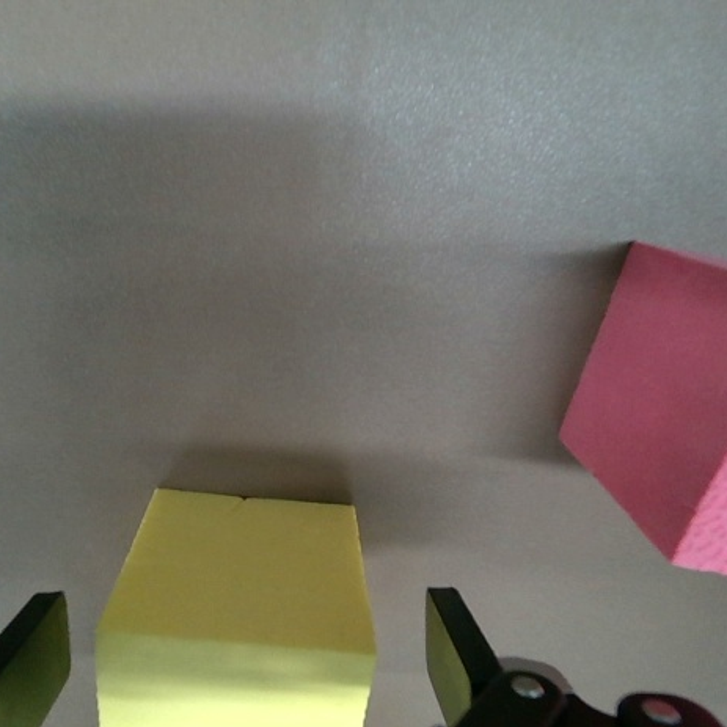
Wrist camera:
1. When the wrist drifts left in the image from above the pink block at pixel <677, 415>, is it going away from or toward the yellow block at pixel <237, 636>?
Toward.
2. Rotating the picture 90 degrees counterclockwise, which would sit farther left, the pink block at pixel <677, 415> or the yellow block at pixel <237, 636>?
The pink block.
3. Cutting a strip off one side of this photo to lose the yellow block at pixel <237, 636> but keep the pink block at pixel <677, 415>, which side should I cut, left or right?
Left.
